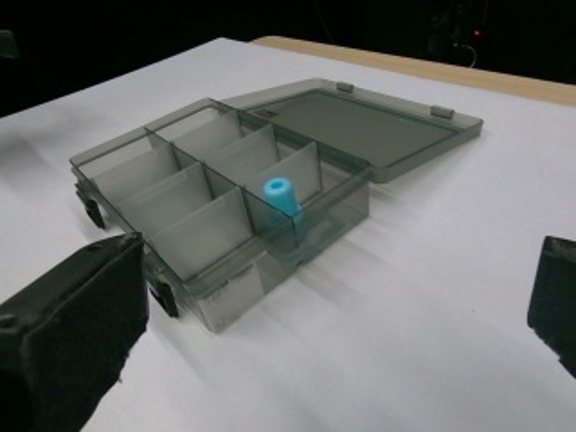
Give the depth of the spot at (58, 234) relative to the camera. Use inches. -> 12.0 inches
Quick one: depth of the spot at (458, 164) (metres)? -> 0.290 metres
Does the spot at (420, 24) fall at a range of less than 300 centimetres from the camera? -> yes
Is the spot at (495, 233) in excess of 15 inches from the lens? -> no
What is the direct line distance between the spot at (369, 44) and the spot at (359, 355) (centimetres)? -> 127.4 centimetres
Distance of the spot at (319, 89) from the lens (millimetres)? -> 424 millimetres
